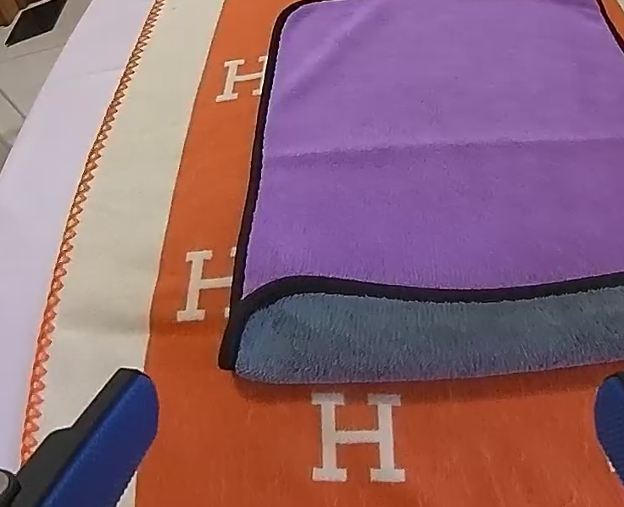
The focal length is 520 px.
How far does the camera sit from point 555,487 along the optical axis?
21.8 centimetres

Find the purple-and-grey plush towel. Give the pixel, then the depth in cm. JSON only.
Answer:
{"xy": [473, 159], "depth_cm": 31.4}

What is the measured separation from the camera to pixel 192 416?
26.5 centimetres

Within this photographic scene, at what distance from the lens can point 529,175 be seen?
303 mm

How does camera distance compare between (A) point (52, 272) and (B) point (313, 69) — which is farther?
(B) point (313, 69)

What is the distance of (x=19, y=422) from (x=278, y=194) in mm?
220

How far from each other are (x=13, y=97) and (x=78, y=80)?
1.59 meters

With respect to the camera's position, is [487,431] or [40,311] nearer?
[487,431]

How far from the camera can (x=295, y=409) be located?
0.851 feet

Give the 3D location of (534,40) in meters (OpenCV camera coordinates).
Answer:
(0.174, -0.170, 0.364)

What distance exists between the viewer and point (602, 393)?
0.10 meters

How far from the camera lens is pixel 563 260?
0.27 meters

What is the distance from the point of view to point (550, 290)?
0.26 metres

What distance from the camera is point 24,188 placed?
1.211 ft

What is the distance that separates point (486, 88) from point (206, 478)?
0.31 meters

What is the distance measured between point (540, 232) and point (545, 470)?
0.14m

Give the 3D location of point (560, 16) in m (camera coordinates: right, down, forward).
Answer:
(0.208, -0.202, 0.375)
